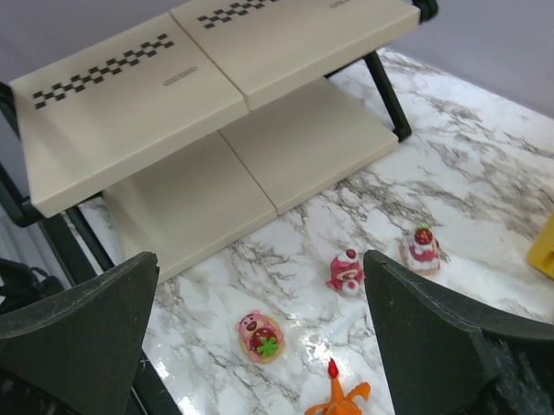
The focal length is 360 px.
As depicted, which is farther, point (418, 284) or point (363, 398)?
point (363, 398)

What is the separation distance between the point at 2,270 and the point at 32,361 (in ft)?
1.286

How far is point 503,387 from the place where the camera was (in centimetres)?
6.0

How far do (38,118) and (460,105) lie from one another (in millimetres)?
644

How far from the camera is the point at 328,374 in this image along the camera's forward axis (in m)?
0.423

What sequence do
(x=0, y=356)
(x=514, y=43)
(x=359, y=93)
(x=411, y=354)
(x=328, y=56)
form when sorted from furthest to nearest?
(x=359, y=93), (x=514, y=43), (x=328, y=56), (x=411, y=354), (x=0, y=356)

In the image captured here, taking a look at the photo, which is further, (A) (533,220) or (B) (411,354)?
(A) (533,220)

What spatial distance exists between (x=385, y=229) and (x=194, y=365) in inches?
12.55

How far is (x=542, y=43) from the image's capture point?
54.8cm

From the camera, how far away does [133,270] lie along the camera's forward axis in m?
0.124

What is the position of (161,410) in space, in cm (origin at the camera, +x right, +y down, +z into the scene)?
(-14.0, 24.8, 42.9)

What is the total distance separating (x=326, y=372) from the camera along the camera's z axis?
16.75 inches

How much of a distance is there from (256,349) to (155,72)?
1.131ft

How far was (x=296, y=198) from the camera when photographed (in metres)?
0.550

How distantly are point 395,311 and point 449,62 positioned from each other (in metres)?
0.706

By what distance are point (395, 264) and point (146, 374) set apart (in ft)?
1.440

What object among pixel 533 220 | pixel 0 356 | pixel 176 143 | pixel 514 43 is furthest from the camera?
pixel 514 43

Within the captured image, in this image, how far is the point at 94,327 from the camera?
9.7 cm

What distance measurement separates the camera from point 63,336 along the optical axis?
3.25 inches

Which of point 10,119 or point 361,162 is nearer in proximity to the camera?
point 10,119

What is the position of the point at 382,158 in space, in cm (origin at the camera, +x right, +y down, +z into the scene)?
(17.4, -8.1, 59.5)

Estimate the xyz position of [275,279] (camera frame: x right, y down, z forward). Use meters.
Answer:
(-0.002, 0.101, 0.502)

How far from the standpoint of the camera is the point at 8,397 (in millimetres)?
66
